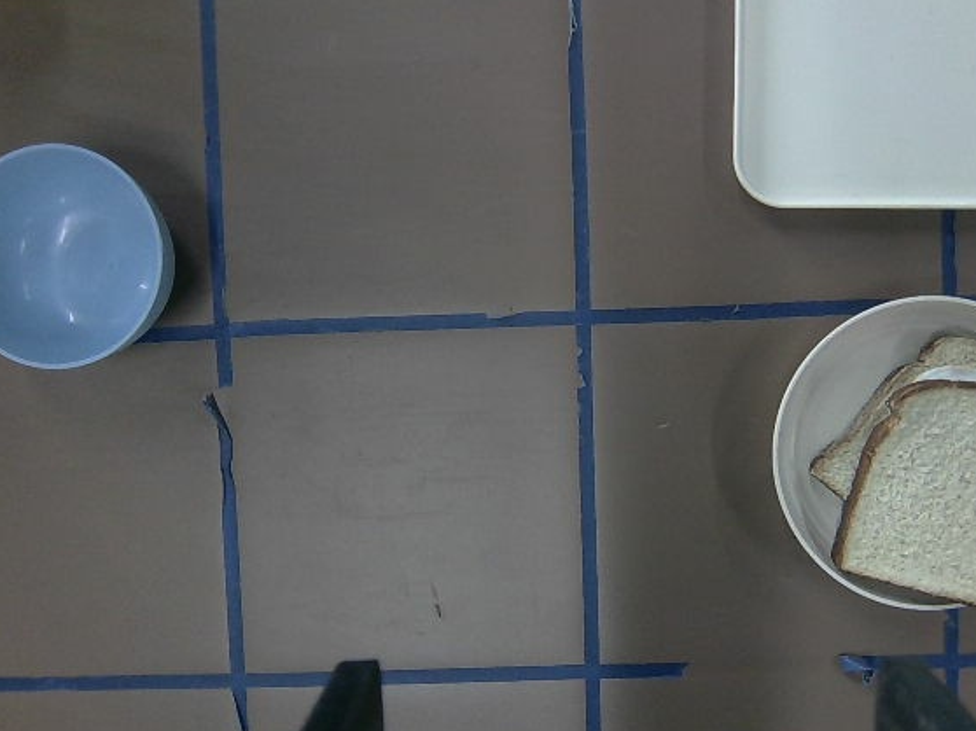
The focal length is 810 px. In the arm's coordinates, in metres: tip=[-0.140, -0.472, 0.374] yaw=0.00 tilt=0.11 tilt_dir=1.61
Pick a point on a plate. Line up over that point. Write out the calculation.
Plate: at (800, 494)
Where the gripper would land: (586, 476)
Error right in the image ~ 0.138 m
Error up in the image ~ -0.013 m
Image right, in the arm's axes = (cos(yaw), sin(yaw)) = (cos(0.00), sin(0.00)) = (1.000, 0.000)
Image up, in the arm's axes = (-sin(yaw), cos(yaw)) = (0.000, 1.000)
Move = error right * image right + error up * image up = 0.138 * (1.000, 0.000) + (-0.013) * (0.000, 1.000) = (0.138, -0.013) m
Target = tip + move = (-0.140, -0.472) + (0.138, -0.013) = (-0.002, -0.485) m
Distance to move = sqrt(0.138**2 + (-0.013)**2) = 0.139 m
Lined up to begin with (within 0.02 m)? 0.139 >= 0.02, so no
